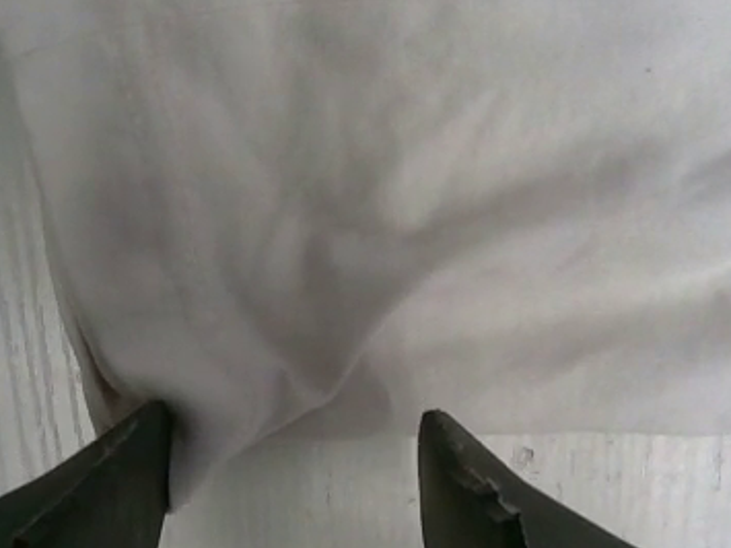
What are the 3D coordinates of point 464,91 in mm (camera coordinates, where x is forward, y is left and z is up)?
(156, -18, 34)

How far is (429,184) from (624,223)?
41 millimetres

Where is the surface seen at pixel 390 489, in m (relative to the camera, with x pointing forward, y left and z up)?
(0.174, -0.005, -0.047)

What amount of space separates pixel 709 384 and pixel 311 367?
86mm

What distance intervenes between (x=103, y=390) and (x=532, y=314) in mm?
89

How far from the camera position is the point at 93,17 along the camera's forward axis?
14.9 cm

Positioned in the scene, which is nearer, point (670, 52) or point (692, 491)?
point (670, 52)

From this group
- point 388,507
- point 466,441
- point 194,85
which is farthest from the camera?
point 388,507

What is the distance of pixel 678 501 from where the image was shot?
18.3 cm

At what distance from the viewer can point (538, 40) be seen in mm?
157

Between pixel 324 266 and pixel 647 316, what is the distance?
68 mm

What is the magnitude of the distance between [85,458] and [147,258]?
5.8 centimetres

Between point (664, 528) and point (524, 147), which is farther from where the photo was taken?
point (664, 528)

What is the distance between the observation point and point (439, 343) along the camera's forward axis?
165 millimetres

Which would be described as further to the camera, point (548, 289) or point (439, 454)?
point (548, 289)

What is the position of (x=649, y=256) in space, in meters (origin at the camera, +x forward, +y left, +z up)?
(0.167, -0.058, 0.003)

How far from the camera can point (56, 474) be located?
10.0 centimetres

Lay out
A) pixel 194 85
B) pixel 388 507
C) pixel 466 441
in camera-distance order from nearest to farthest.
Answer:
pixel 466 441 < pixel 194 85 < pixel 388 507

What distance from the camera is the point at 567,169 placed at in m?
0.161

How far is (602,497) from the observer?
18.0 cm

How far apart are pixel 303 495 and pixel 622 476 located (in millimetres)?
71

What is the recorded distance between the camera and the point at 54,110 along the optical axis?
151 millimetres

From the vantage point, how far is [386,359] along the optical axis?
0.165 meters
